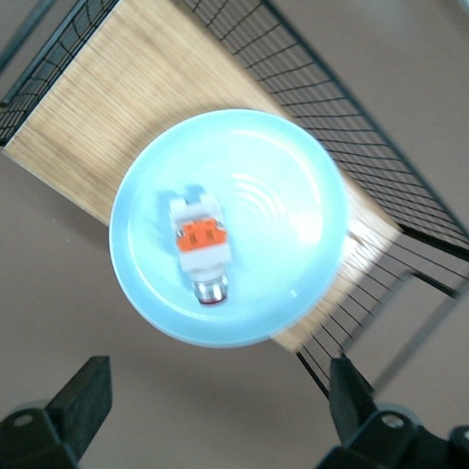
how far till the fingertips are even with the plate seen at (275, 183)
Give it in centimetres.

about 15.0 centimetres

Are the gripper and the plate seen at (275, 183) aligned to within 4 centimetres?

no

